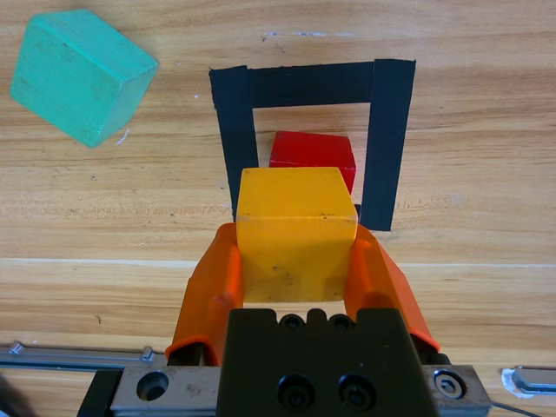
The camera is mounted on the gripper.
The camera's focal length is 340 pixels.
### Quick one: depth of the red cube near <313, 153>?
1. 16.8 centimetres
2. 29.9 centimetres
1

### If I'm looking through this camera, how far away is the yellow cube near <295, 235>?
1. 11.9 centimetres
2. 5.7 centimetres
1

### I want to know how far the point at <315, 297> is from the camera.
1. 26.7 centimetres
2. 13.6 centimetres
2

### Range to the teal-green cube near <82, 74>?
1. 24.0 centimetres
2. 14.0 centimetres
2

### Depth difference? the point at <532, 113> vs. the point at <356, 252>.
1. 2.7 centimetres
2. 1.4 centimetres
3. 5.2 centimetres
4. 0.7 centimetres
3

